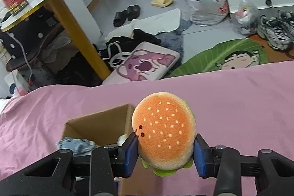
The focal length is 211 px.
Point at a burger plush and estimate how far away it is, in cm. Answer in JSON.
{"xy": [164, 135], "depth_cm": 11.9}
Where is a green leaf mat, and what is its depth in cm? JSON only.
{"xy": [230, 57], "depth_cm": 108.3}
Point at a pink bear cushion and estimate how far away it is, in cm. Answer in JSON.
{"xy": [144, 66], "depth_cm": 111.7}
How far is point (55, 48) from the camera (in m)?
1.47
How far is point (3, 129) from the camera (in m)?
0.59
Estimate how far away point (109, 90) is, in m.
0.50
